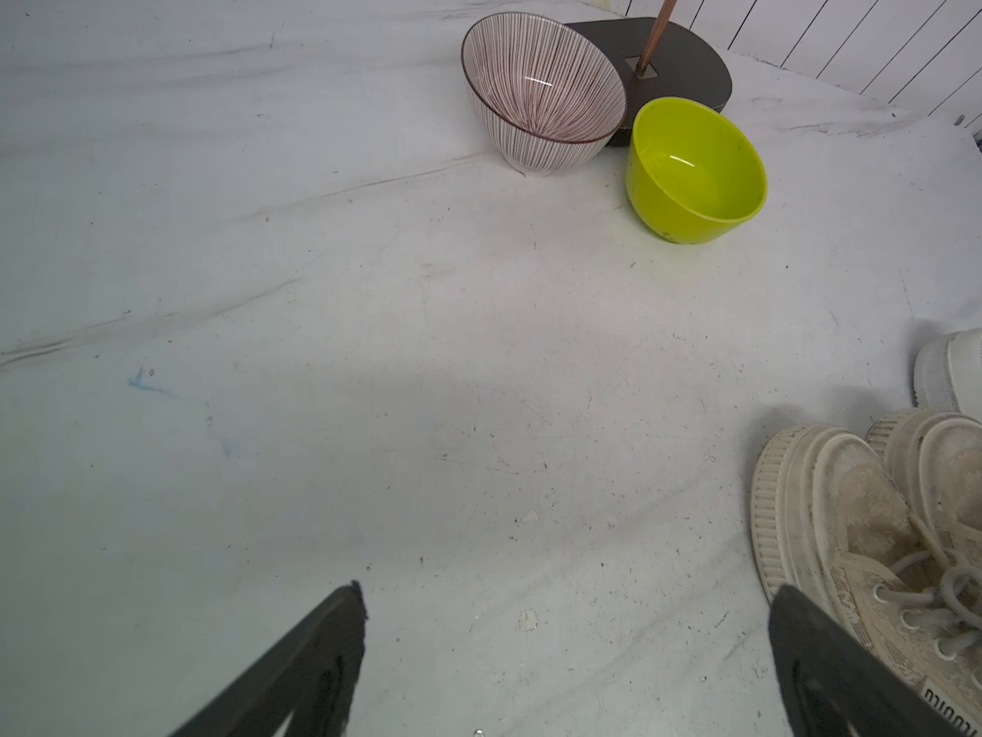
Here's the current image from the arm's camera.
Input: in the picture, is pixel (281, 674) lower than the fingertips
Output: yes
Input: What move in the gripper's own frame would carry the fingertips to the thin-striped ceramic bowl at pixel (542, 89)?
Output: 7 millimeters left, 124 millimeters up, 313 millimeters forward
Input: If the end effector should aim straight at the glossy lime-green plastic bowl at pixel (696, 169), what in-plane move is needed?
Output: 124 millimeters right, 71 millimeters up
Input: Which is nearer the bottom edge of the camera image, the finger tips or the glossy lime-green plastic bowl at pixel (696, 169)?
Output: the finger tips
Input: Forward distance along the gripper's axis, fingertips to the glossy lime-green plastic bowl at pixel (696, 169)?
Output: 326 millimeters
